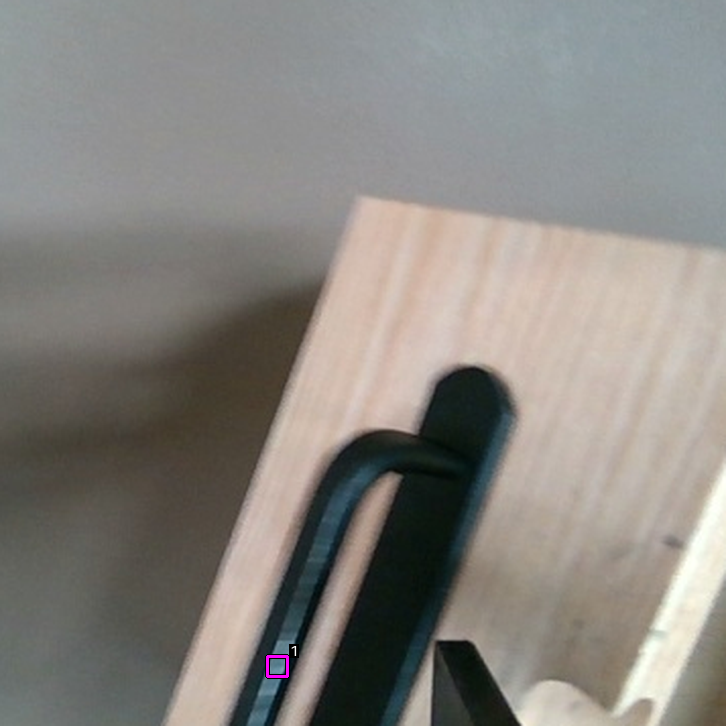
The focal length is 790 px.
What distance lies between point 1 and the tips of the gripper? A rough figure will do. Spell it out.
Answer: Twenty-one millimetres.
